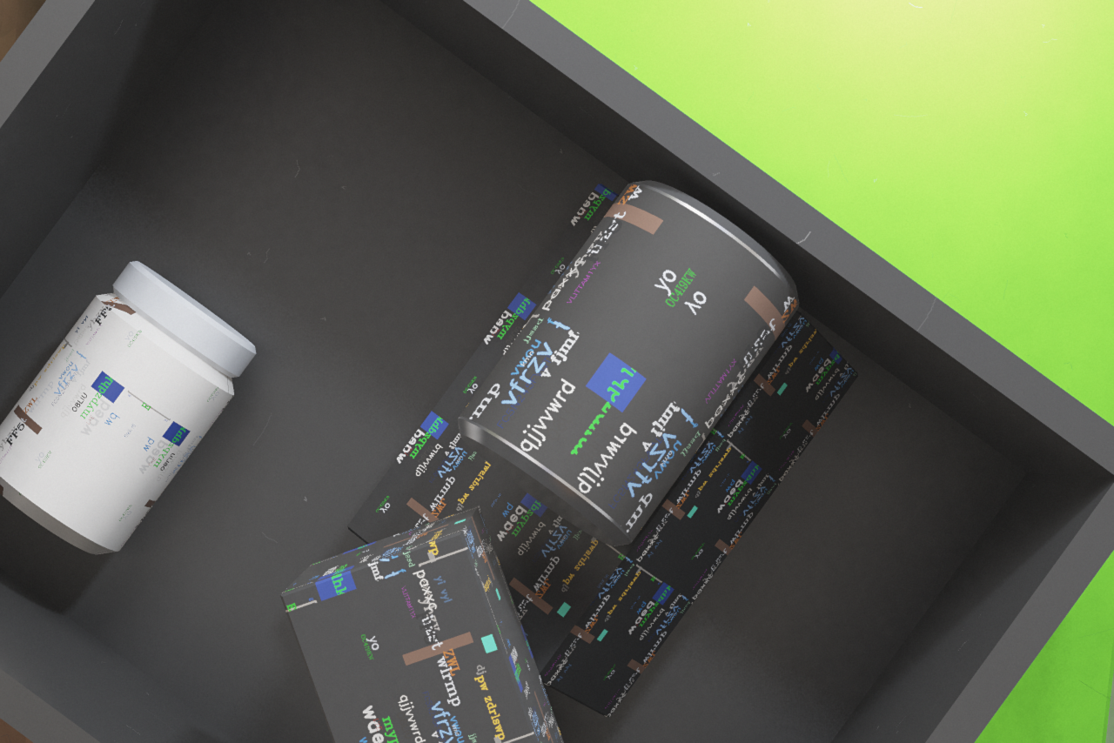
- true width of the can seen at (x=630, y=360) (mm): 73
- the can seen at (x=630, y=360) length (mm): 117
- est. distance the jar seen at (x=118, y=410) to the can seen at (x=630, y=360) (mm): 218
